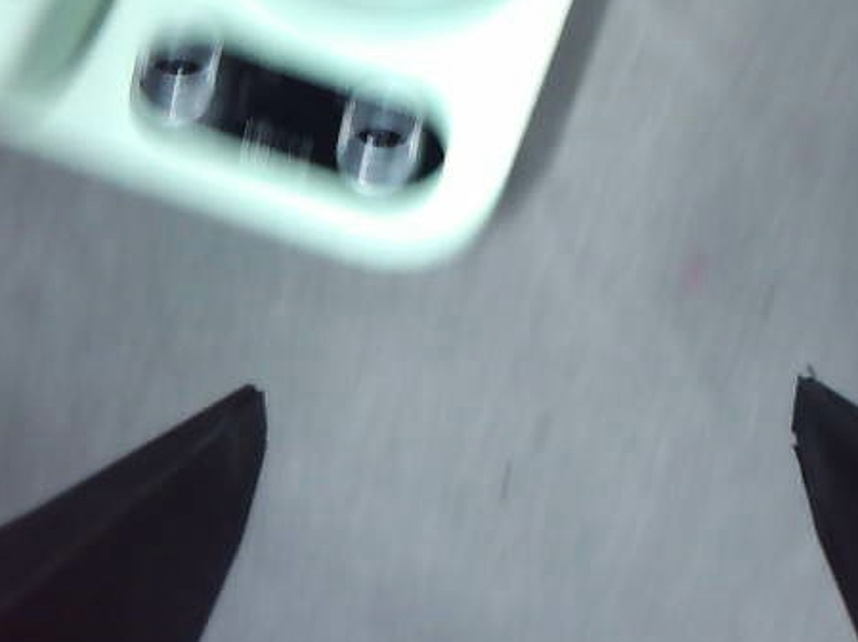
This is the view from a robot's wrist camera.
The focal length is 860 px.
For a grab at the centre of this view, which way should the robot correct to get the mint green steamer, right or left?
left
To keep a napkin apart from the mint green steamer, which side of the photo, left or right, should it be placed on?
right
